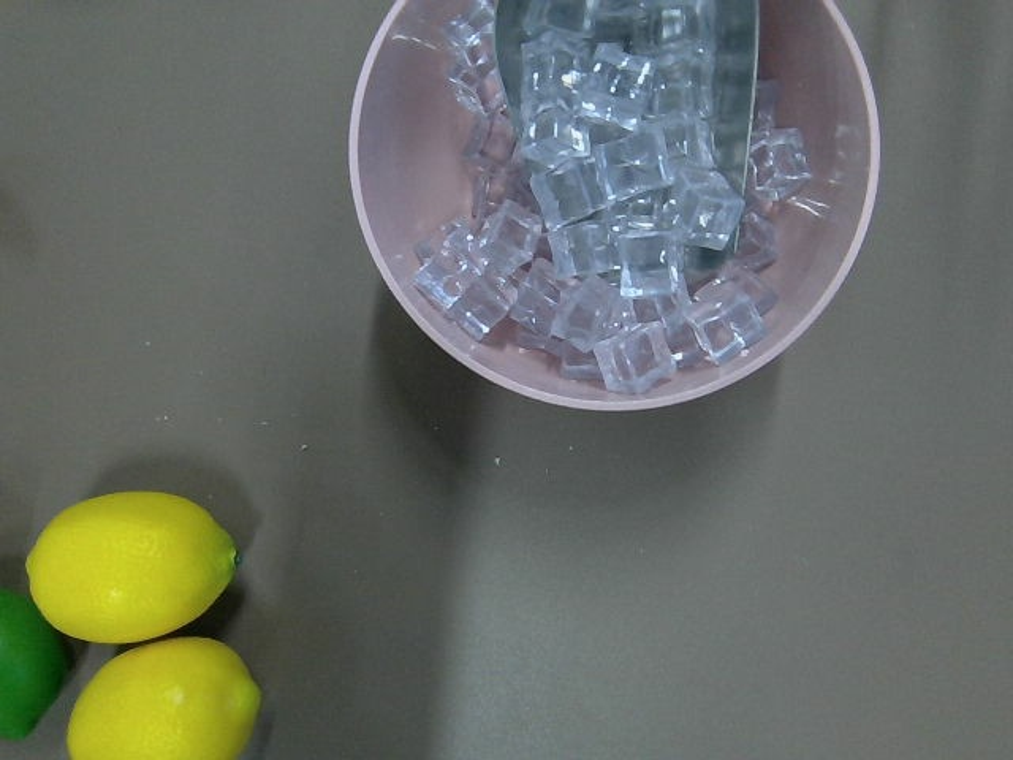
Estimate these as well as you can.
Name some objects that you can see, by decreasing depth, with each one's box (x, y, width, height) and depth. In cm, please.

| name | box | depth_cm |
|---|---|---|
| green lime | [0, 589, 70, 150] | 33.5 |
| clear ice cube | [734, 211, 45, 60] | 32.3 |
| pink bowl | [350, 0, 530, 410] | 31.9 |
| yellow lemon | [27, 492, 210, 151] | 31.3 |
| clear ice cube | [510, 258, 52, 82] | 31.3 |
| clear ice cube | [747, 128, 65, 73] | 31.2 |
| clear ice cube | [473, 200, 70, 76] | 31.2 |
| yellow lemon | [66, 636, 195, 124] | 31.1 |
| clear ice cube | [552, 276, 67, 77] | 29.9 |
| clear ice cube | [594, 321, 82, 73] | 29.6 |
| clear ice cube | [548, 218, 71, 61] | 29.1 |
| clear ice cube | [522, 106, 68, 62] | 28.9 |
| clear ice cube | [530, 157, 76, 73] | 28.9 |
| clear ice cube | [521, 32, 71, 87] | 28.8 |
| clear ice cube | [579, 43, 75, 85] | 28.5 |
| clear ice cube | [617, 231, 67, 67] | 28.5 |
| clear ice cube | [592, 125, 81, 78] | 28.4 |
| metal scoop | [495, 0, 263, 192] | 27.8 |

